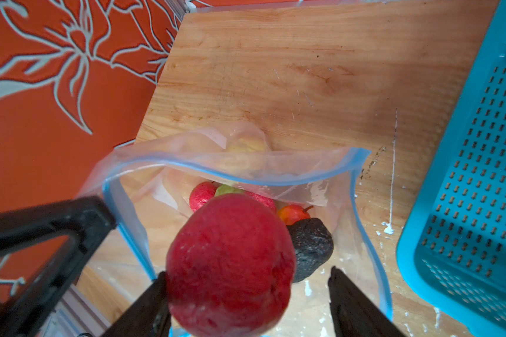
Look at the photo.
- How far away from the fingertips is the large red fruit at <230, 268> in cm? Number only.
= 2.0
- What left-right shift would put the TCP in line with the dark avocado at <311, 243> in cm? Number only. Positive means right.
= 5.8
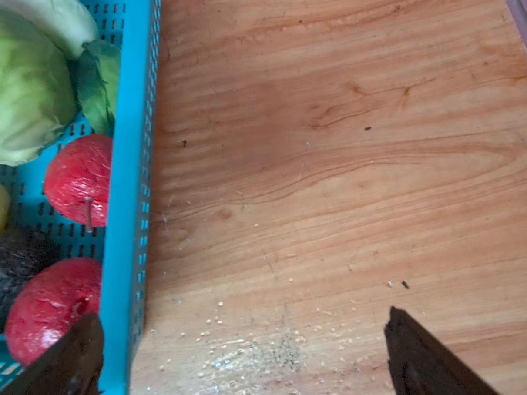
- How far away from the fingertips is the red fruit in cm? Number only.
= 13.2
- What left-right shift would put the TCP in line with the basket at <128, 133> in cm? Number only. Use signs: + is right.
= -5.1
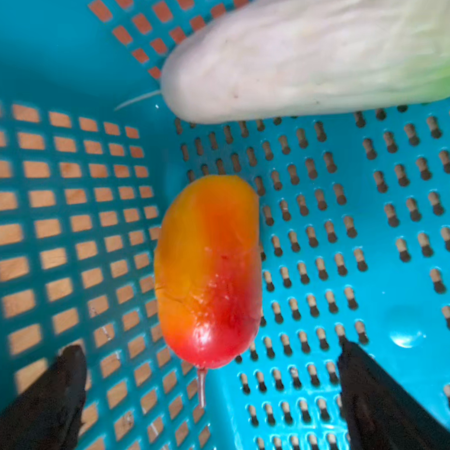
- How far away from the fingertips is the white radish in cm? Number only.
= 10.9
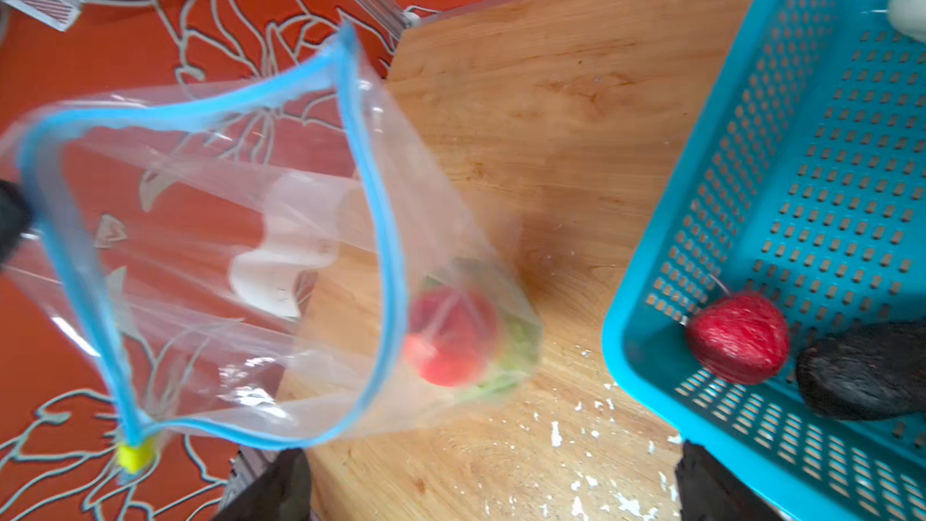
- How far away from the fingertips is the perforated basket at <846, 155> in cm? Number only.
= 33.7
